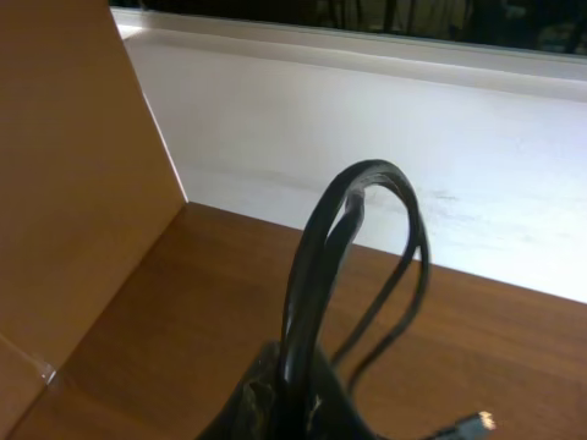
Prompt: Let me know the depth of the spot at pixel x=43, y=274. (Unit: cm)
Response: approximately 59.9 cm

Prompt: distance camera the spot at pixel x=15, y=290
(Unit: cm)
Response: approximately 56.2 cm

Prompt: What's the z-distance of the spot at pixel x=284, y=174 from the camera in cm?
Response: approximately 72.5 cm

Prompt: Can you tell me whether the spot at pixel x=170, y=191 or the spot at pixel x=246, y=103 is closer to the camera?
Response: the spot at pixel x=246, y=103

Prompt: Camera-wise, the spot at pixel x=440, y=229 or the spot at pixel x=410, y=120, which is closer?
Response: the spot at pixel x=410, y=120

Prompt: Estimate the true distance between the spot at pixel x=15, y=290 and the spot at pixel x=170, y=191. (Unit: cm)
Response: approximately 35.4 cm

